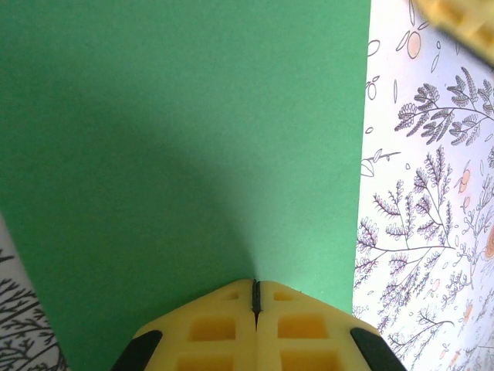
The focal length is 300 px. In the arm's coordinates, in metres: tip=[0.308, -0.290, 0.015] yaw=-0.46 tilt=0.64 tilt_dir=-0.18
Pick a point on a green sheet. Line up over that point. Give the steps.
Green sheet: pixel (184, 140)
Spot straight below the gripper: (252, 293)
Error right in the image ≈ -0.019 m
Error up in the image ≈ 0.051 m
Image right, in the arm's axes = (cos(yaw), sin(yaw)) = (cos(-0.46), sin(-0.46)) = (0.896, -0.444)
Image up, in the arm's axes = (-sin(yaw), cos(yaw)) = (0.444, 0.896)
Move = error right × image right + error up × image up = -0.019 × (0.896, -0.444) + 0.051 × (0.444, 0.896) = (0.006, 0.054) m
Goal = tip + move = (0.308, -0.290) + (0.006, 0.054) = (0.314, -0.236) m
Length of the move = √(0.006² + 0.054²) = 0.054 m
Lined up already (within 0.02 m)? 0.054 ≥ 0.02, so no
